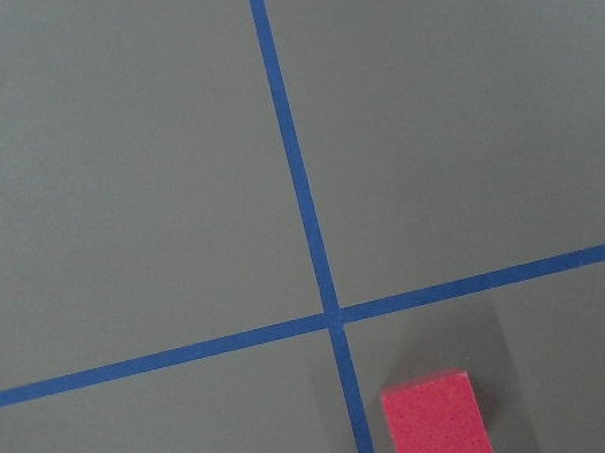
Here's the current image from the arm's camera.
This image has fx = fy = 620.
Operator: Need depth of pixel (284, 70) from the camera. No need to be exact.
Robot: It's roughly 43 cm from the lens.
Operator: Guess how far pixel (538, 398) is from the lens. No need to be exact.
Robot: That's 39 cm.
Operator: Is pixel (512, 67) less than 20 cm out from the lens? Yes or no?
Robot: no
